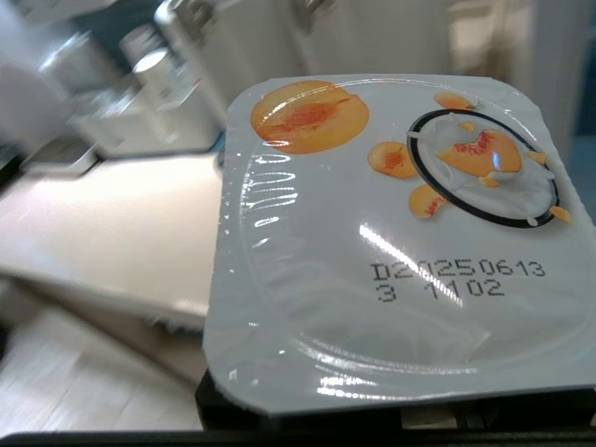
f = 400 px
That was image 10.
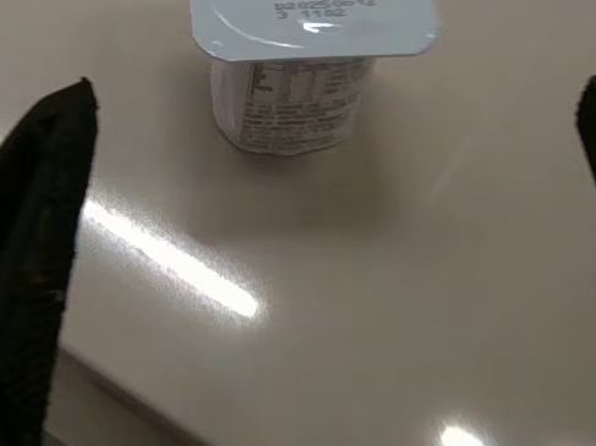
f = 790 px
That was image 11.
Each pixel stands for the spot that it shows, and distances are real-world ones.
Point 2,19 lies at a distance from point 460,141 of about sixteen centimetres.
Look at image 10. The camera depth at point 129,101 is eighty centimetres.
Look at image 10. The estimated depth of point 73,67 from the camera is eighty centimetres.
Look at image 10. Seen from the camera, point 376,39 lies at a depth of forty-nine centimetres.
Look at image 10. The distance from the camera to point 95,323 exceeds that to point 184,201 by twenty-nine centimetres.
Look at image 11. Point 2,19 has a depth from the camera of twenty-seven centimetres.
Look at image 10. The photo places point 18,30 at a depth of seventy-seven centimetres.
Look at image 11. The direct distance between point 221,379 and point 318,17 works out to ten centimetres.
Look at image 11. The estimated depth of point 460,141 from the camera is twenty-seven centimetres.
